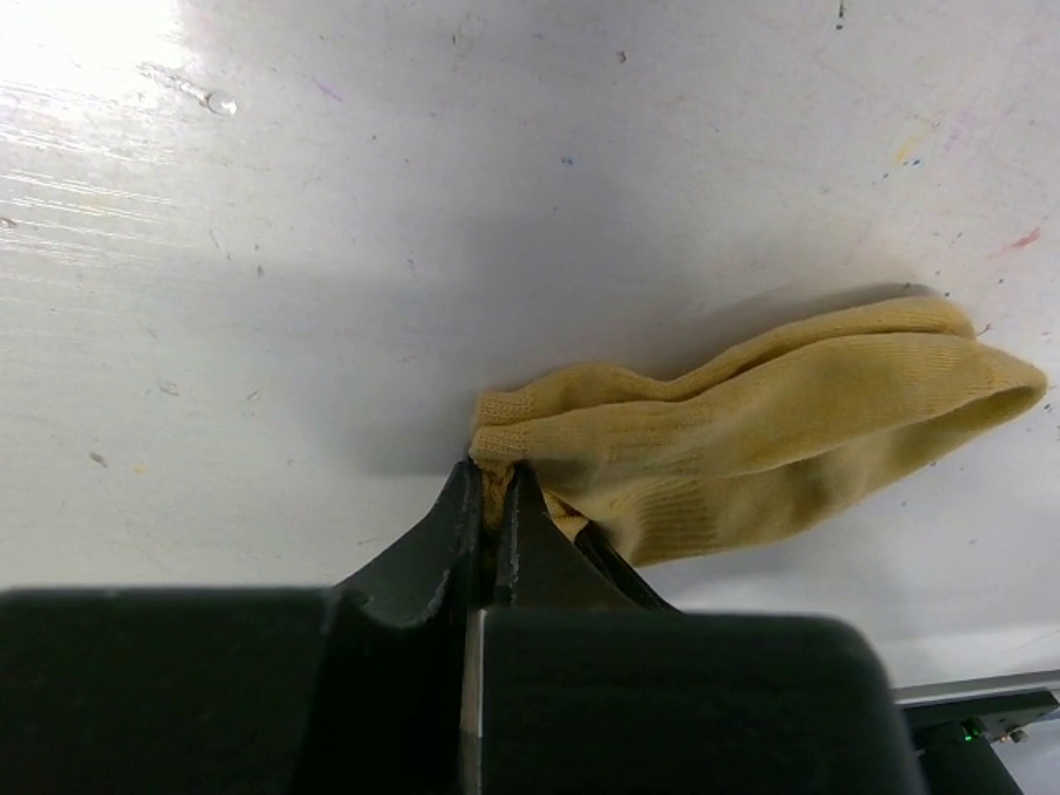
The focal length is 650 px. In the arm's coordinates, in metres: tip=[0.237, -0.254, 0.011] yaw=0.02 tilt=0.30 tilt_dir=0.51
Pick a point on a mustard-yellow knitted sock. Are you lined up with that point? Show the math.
Mustard-yellow knitted sock: pixel (734, 454)
Where the gripper would land: (496, 459)
Error right in the image ≈ 0.048 m
Error up in the image ≈ 0.011 m
Image right, in the arm's axes = (cos(yaw), sin(yaw)) = (cos(0.02), sin(0.02)) = (1.000, 0.020)
Image up, in the arm's axes = (-sin(yaw), cos(yaw)) = (-0.020, 1.000)
Move = error right · image right + error up · image up = 0.048 · (1.000, 0.020) + 0.011 · (-0.020, 1.000) = (0.048, 0.012) m
New position = tip + move = (0.237, -0.254) + (0.048, 0.012) = (0.285, -0.242) m
Distance to move = √(0.048² + 0.012²) = 0.049 m
Lined up (within 0.02 m)? 0.049 ≥ 0.02, so no
